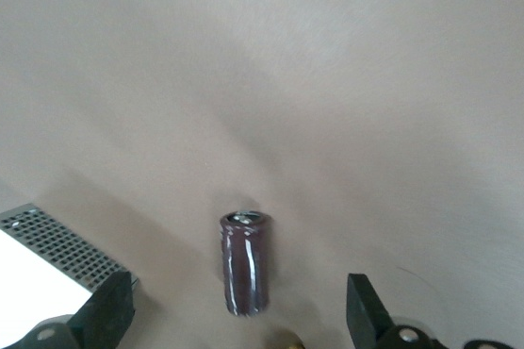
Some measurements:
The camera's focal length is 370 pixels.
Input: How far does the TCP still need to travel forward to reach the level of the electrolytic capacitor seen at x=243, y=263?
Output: about 64 millimeters
